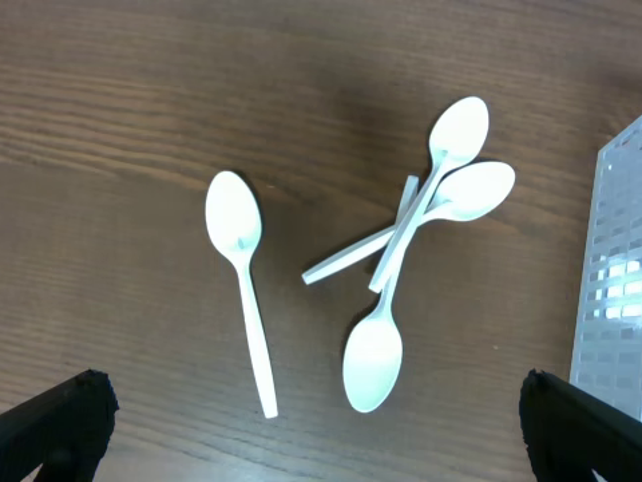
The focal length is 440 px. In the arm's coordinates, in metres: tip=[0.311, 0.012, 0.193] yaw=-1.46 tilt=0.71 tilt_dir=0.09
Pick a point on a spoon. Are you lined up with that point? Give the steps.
Spoon: at (233, 218)
Spot straight below the gripper: (302, 369)
Error right in the image ≈ -0.049 m
Error up in the image ≈ 0.100 m
Image right, in the arm's axes = (cos(yaw), sin(yaw)) = (cos(-1.46), sin(-1.46)) = (0.111, -0.994)
Image up, in the arm's axes = (-sin(yaw), cos(yaw)) = (0.994, 0.111)
Move = error right × image right + error up × image up = -0.049 × (0.111, -0.994) + 0.100 × (0.994, 0.111) = (0.094, 0.060) m
New position = tip + move = (0.311, 0.012) + (0.094, 0.060) = (0.405, 0.072) m
Distance to move = √(0.094² + 0.060²) = 0.112 m
Lined up (within 0.02 m)? 0.112 ≥ 0.02, so no
